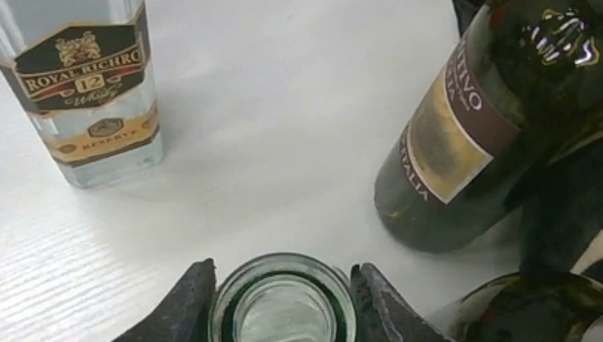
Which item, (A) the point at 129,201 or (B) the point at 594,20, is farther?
(A) the point at 129,201

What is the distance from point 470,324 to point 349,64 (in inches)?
10.75

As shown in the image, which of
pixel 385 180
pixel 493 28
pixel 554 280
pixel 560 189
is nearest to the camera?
pixel 554 280

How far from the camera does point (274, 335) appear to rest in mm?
136

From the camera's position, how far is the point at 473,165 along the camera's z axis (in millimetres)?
291

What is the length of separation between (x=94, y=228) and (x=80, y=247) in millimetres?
14

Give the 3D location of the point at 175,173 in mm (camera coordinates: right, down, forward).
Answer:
(-80, 2, 407)

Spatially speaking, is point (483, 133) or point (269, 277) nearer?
point (269, 277)

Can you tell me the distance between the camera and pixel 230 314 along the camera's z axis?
0.430 feet

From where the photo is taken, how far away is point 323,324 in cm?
13.6

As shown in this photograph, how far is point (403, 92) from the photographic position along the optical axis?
452 mm

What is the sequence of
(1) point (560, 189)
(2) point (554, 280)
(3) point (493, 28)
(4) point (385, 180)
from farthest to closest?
(4) point (385, 180)
(1) point (560, 189)
(3) point (493, 28)
(2) point (554, 280)

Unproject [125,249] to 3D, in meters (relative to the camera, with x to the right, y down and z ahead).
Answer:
(-0.106, 0.047, 0.383)

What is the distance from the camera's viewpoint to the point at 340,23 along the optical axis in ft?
1.534

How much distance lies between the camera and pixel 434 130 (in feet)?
0.993

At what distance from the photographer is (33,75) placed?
26.7 centimetres

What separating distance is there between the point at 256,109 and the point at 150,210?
9.8 cm

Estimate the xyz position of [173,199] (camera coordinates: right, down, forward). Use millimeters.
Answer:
(-80, 18, 399)

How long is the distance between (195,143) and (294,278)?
0.291 meters

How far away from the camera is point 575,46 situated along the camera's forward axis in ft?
0.742

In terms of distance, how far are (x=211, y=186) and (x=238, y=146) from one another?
3.3cm

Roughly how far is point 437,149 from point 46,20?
177 millimetres
